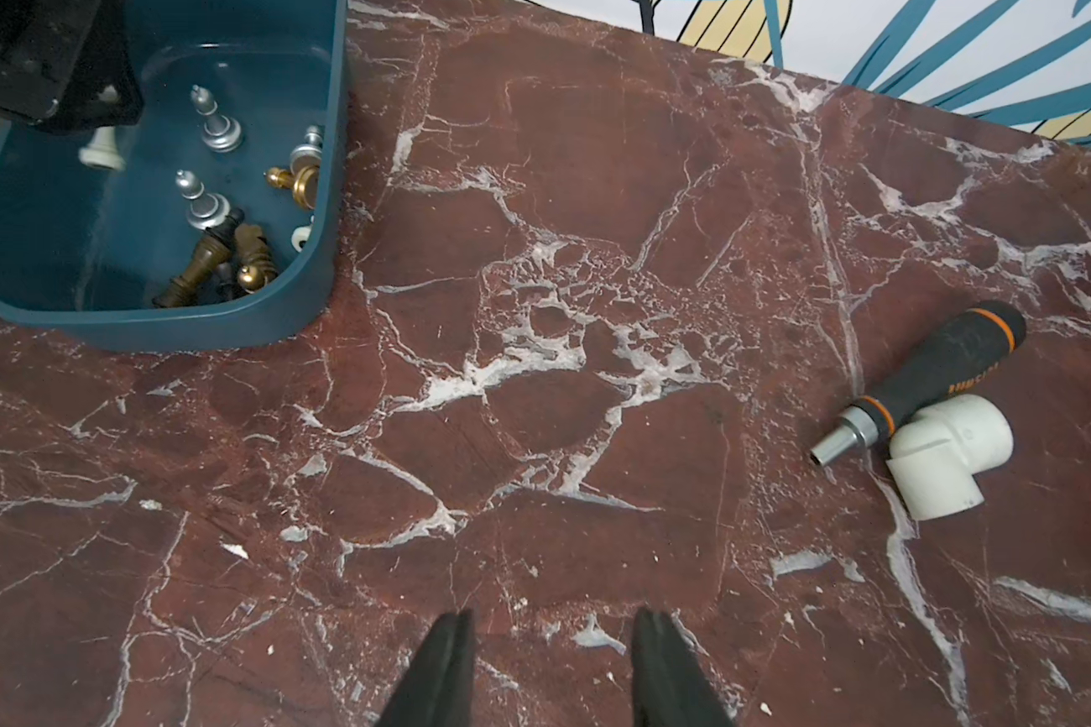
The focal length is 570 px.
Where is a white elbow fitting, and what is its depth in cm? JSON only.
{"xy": [952, 441], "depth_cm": 29.7}
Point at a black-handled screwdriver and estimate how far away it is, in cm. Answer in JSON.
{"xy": [958, 354], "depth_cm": 32.3}
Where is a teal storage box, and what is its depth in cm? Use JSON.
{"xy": [80, 238], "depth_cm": 32.6}
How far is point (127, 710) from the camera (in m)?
0.250
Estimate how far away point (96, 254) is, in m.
0.330
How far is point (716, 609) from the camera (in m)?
0.287
